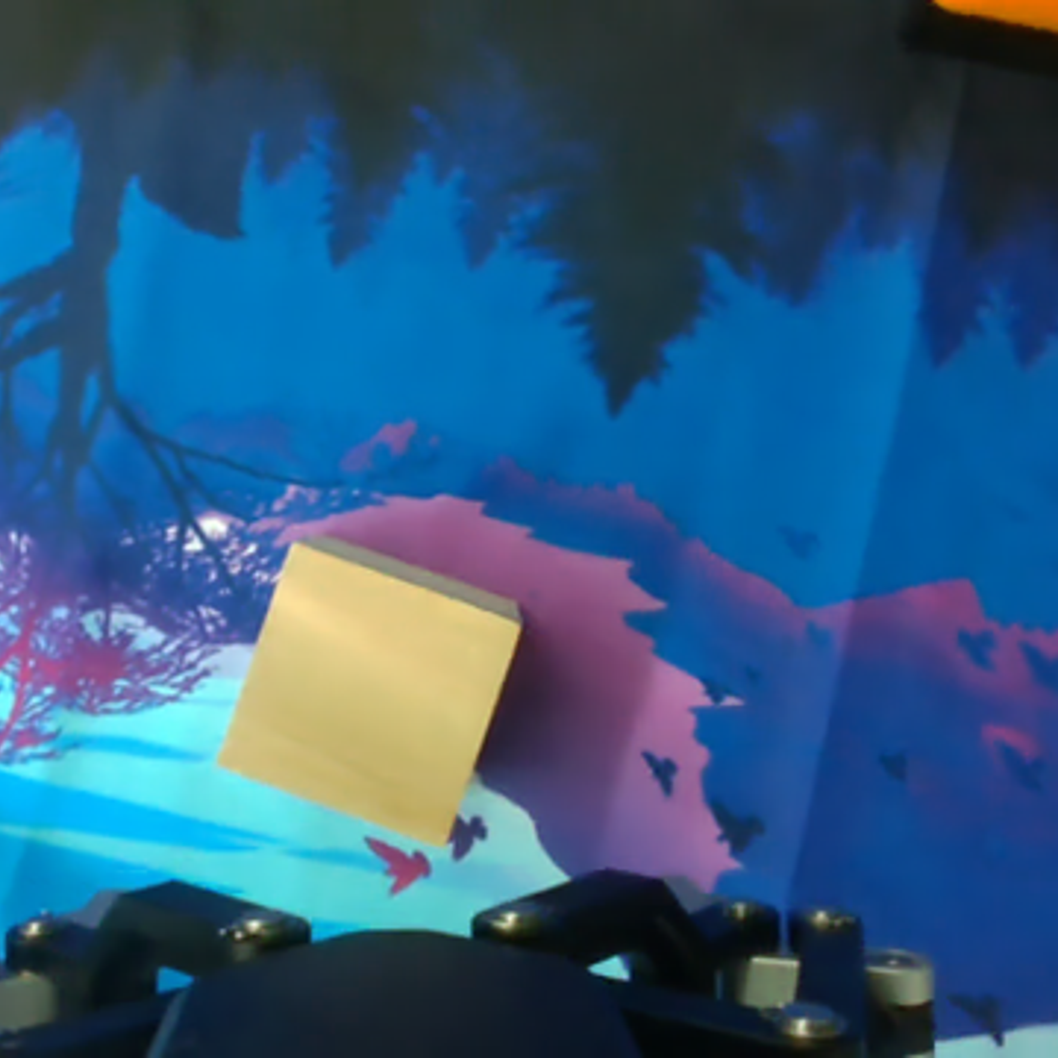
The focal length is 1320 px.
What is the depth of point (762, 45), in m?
0.37
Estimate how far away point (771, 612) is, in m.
0.37
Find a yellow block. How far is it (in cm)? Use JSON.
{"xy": [389, 642], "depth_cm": 32.0}
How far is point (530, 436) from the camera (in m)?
0.38
